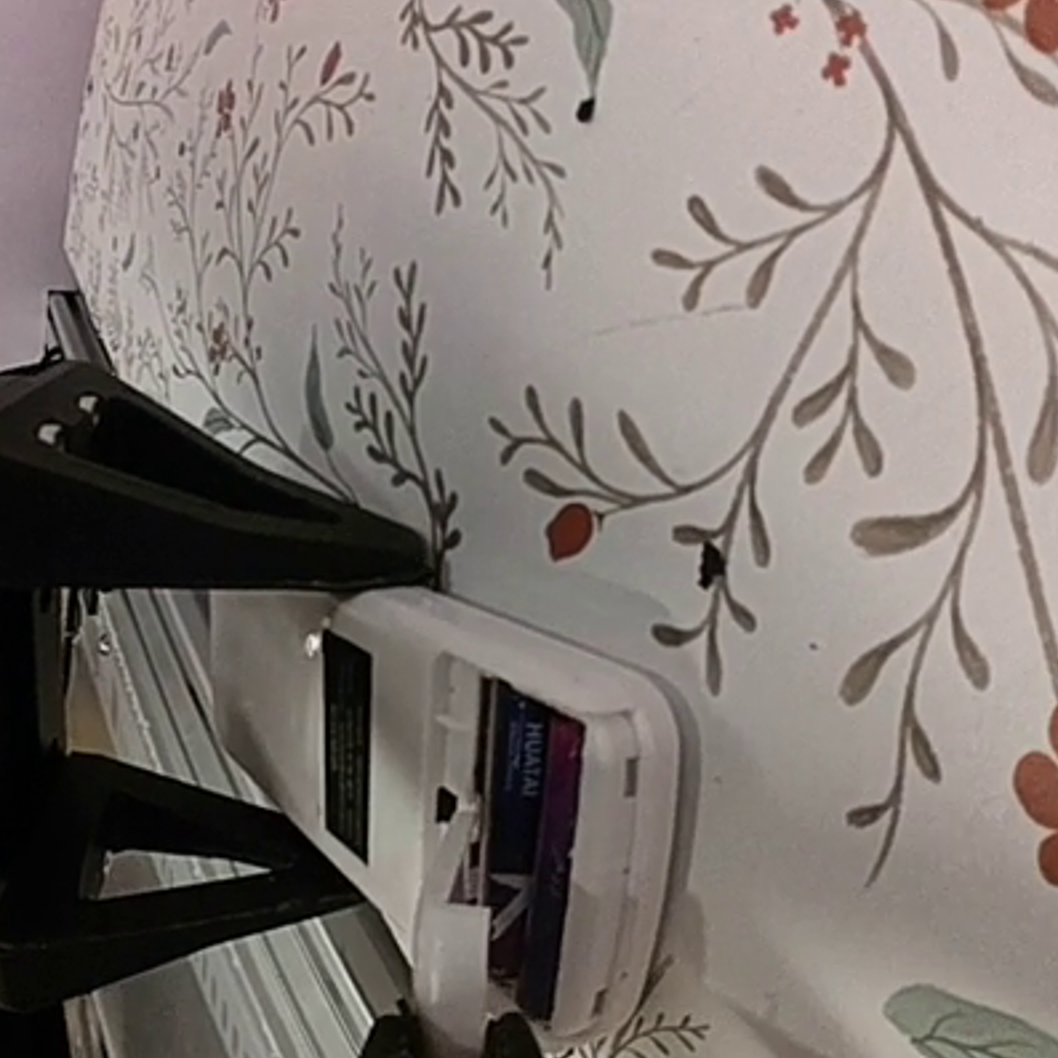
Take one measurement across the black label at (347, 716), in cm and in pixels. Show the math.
Physical size ~ 3.5 cm
Edges: (347, 643), (347, 846)
Size in pixels = 846 - 643 = 203 px
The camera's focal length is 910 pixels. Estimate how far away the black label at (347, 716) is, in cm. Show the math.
Distance = focal length * physical size / size in pixels = 910 * 3.5 / 203 = 15.7 cm
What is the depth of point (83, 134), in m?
0.498
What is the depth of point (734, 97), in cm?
9.2
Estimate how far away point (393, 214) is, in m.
0.163
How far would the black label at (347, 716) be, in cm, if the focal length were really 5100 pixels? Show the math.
Distance = focal length * physical size / size in pixels = 5100 * 3.5 / 203 = 87.9 cm
